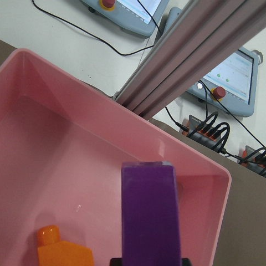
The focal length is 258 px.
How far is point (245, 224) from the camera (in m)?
0.47
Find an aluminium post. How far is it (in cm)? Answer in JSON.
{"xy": [198, 50], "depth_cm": 26.1}
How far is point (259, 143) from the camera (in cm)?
70.1
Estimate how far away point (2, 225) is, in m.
0.32
